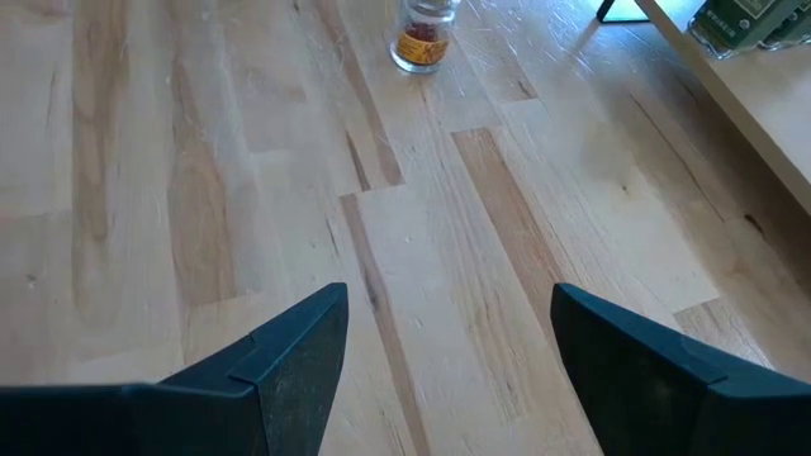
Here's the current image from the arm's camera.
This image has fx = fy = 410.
Operator: Lateral offset direction of the green-lidded jar seen at (733, 24) relative to the TCP: left or right?
Robot: Right
Operator: Still short of the green-lidded jar seen at (733, 24) after the jaws advance 450 mm straight ahead? Return a boolean.
Robot: False
